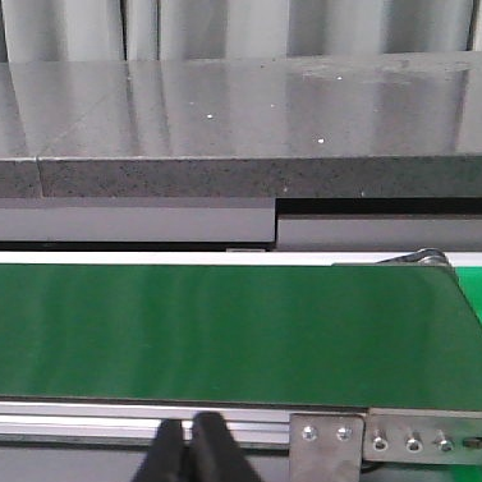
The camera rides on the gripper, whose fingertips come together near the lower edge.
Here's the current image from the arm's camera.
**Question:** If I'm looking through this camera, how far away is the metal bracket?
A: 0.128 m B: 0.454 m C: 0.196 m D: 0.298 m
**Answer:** D

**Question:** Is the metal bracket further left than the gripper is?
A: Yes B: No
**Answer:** B

